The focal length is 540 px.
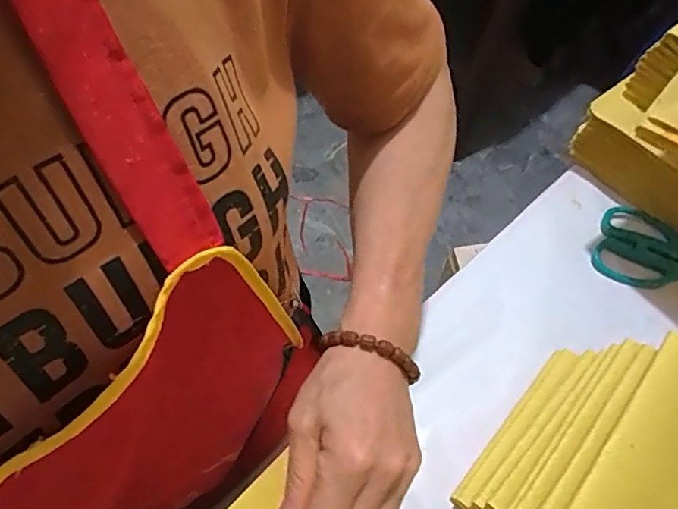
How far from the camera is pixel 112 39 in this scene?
161mm

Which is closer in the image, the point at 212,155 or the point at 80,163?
the point at 80,163

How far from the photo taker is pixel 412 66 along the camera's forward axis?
321 millimetres

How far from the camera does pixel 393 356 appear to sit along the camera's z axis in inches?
11.42

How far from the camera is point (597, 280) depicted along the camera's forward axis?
52.6cm

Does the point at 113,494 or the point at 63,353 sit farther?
the point at 113,494

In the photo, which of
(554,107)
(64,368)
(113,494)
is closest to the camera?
(64,368)

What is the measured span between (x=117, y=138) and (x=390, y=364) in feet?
0.598

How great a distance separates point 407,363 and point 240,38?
0.598 ft

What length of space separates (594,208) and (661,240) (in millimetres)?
69

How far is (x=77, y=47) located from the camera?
154mm

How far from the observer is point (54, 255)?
0.171 metres

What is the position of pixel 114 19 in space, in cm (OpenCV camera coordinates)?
(-6.5, -6.7, 16.2)

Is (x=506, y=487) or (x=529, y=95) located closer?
(x=506, y=487)

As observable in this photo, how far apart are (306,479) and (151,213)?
0.520 feet

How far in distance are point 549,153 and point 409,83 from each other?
1.704 meters

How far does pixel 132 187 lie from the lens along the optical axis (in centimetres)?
17.7

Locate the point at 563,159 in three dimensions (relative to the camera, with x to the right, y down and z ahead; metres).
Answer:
(0.739, -0.306, 1.849)

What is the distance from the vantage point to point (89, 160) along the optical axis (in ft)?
0.553

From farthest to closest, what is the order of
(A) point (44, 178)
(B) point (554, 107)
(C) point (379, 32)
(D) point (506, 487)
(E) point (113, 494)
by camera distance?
(B) point (554, 107) > (D) point (506, 487) > (C) point (379, 32) > (E) point (113, 494) > (A) point (44, 178)

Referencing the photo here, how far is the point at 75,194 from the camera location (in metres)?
0.170

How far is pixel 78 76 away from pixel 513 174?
183.1 cm

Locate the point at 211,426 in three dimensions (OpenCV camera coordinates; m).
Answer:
(-0.066, 0.089, 0.271)
